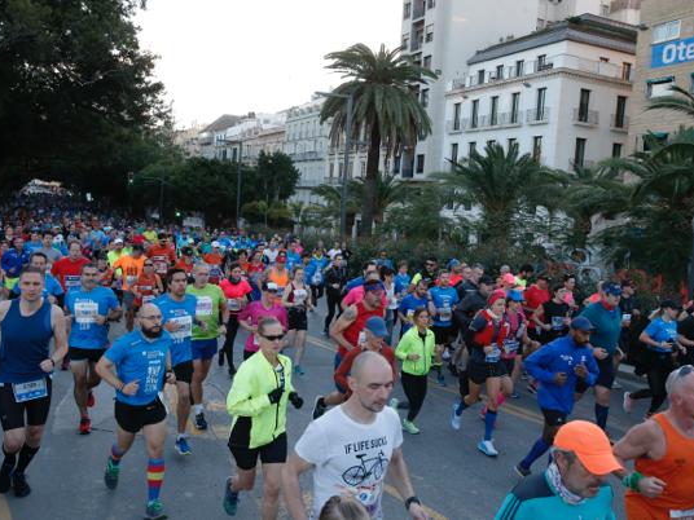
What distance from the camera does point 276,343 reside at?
476 cm

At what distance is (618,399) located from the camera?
10.1 m

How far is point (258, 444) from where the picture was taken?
469 cm

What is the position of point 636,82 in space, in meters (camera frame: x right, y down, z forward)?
(15.00, -9.23, 34.10)

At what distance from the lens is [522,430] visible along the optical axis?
7981 mm

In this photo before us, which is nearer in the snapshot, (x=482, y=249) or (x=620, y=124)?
(x=482, y=249)

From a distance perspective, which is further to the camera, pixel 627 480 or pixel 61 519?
pixel 61 519

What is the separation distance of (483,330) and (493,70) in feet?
142

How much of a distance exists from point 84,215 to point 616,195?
58469mm

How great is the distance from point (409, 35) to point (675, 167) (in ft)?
146

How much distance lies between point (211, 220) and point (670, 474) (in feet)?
201

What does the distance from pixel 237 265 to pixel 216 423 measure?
319 centimetres

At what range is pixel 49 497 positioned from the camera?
17.8 ft

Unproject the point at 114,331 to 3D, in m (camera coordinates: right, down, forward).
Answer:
(-4.42, 1.37, 12.70)

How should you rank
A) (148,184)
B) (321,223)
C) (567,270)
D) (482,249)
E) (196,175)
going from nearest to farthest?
(567,270), (482,249), (321,223), (196,175), (148,184)

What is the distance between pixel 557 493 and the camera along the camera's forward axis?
2.88 meters

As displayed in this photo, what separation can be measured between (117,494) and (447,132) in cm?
4797

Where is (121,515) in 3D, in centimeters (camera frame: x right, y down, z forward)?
(-174, 197, 513)

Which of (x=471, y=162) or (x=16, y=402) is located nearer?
(x=16, y=402)

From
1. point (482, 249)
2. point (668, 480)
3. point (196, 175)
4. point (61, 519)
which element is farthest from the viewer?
point (196, 175)

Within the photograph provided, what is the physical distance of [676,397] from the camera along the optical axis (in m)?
3.75

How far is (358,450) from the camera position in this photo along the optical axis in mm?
3410

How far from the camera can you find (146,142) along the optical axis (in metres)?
65.4
